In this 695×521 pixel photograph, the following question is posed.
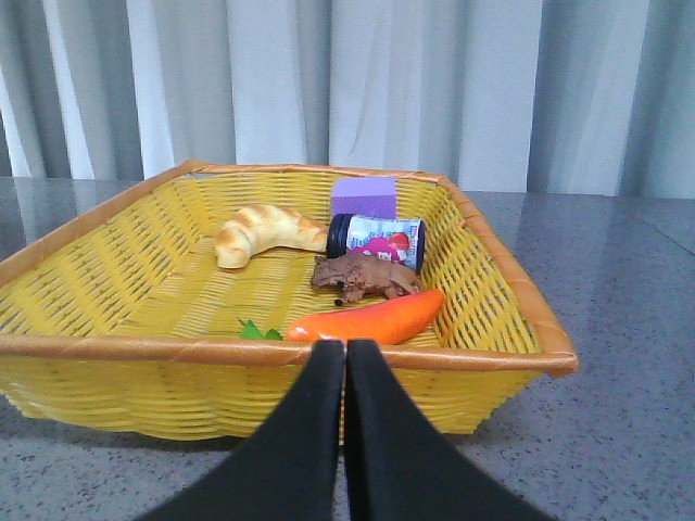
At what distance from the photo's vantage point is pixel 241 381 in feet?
0.732

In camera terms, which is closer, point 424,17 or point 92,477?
point 92,477

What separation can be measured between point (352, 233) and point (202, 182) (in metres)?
0.196

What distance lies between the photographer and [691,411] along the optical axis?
305mm

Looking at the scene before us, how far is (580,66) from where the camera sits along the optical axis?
2.181 feet

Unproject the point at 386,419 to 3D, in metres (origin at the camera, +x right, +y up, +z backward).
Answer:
(0.006, -0.026, -0.080)

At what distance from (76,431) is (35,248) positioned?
0.346ft

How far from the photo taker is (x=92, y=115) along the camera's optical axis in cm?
72.4

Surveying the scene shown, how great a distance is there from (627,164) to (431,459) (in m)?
0.769

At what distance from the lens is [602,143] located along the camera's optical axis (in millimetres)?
696

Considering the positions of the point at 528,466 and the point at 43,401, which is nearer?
the point at 43,401

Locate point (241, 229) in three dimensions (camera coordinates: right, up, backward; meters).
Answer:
(-0.088, 0.016, -0.461)

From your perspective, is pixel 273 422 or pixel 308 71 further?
pixel 308 71

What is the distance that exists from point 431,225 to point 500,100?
0.260 meters

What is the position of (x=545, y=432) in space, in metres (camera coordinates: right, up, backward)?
(0.107, -0.098, -0.286)

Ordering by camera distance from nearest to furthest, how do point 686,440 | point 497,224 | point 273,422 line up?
point 273,422 → point 686,440 → point 497,224

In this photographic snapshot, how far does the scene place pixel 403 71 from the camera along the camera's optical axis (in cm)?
66.6

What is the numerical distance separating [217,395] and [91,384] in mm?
52

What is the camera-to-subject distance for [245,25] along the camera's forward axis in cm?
64.6

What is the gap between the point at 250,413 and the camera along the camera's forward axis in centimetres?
23.9

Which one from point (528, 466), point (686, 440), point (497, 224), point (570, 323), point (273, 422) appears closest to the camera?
point (273, 422)

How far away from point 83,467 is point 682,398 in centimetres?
32.9

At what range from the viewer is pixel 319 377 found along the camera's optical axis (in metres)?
0.093
